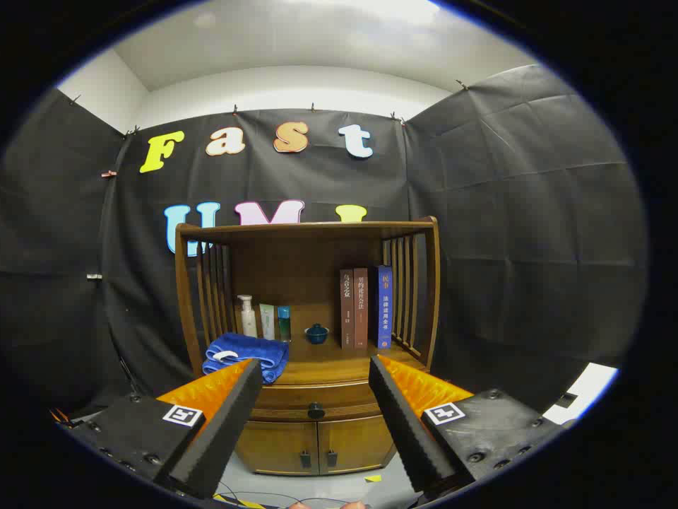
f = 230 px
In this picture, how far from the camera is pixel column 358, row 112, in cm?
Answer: 129.8 centimetres, roughly.
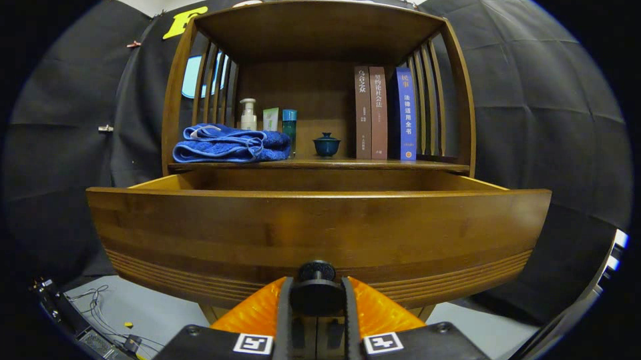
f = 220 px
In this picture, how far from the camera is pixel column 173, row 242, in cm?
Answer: 15.1 centimetres, roughly.
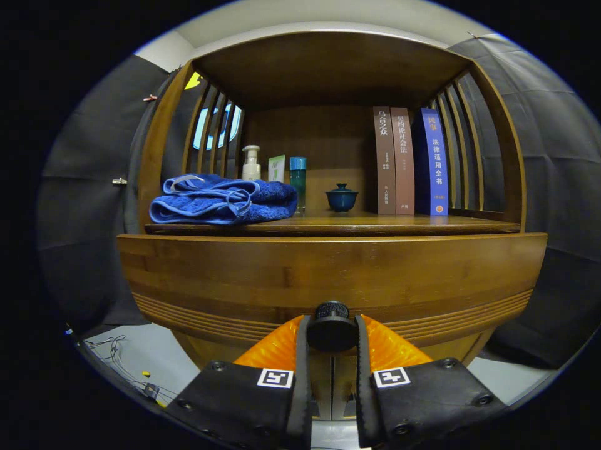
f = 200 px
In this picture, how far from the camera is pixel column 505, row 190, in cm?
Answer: 18.3 centimetres, roughly.
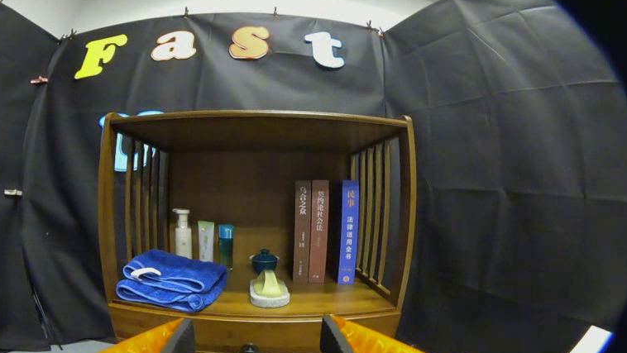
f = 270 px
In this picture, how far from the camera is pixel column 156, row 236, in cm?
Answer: 59.5 centimetres, roughly.
